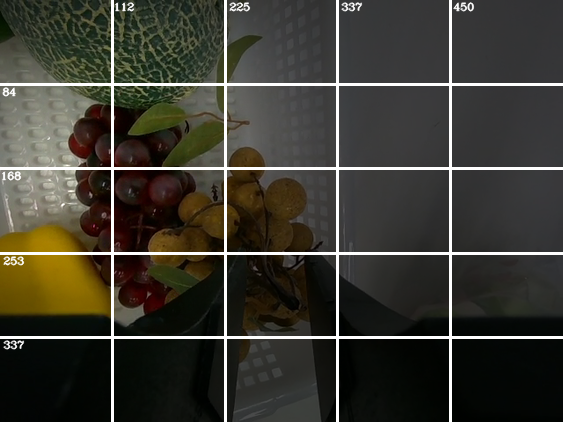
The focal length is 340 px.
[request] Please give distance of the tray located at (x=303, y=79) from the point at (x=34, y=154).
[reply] 19.9cm.
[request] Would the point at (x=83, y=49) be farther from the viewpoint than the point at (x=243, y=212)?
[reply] No.
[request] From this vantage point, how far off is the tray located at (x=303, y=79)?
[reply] 22.9cm.
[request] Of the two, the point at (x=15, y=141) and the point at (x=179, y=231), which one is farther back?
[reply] The point at (x=15, y=141).
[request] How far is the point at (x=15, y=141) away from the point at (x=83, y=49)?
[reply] 12.9cm.
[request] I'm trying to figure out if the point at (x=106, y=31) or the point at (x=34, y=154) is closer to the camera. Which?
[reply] The point at (x=106, y=31).
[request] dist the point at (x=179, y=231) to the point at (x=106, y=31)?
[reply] 10.5cm.
